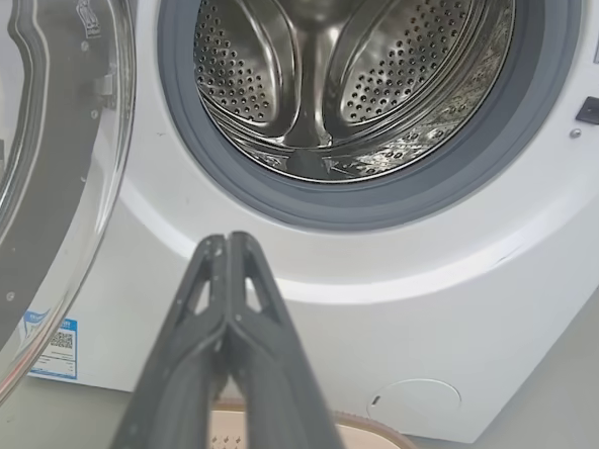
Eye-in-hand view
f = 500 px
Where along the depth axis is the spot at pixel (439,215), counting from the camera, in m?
around 0.511 m

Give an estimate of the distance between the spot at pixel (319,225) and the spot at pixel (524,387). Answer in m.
around 0.559 m

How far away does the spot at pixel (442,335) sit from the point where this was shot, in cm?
around 57.3 cm

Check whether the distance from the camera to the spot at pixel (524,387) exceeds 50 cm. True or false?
true

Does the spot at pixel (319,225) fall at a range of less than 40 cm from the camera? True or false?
false

